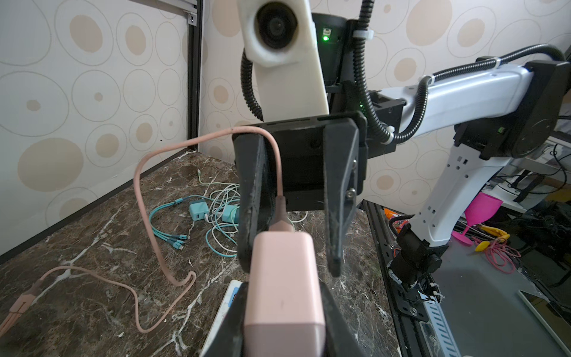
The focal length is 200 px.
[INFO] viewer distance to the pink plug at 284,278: 7.2 centimetres.
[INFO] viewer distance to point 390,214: 69.3 centimetres.
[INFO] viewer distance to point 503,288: 57.6 centimetres.
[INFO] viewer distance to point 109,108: 47.5 centimetres.
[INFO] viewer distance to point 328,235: 9.1 centimetres.
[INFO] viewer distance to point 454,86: 24.0 centimetres.
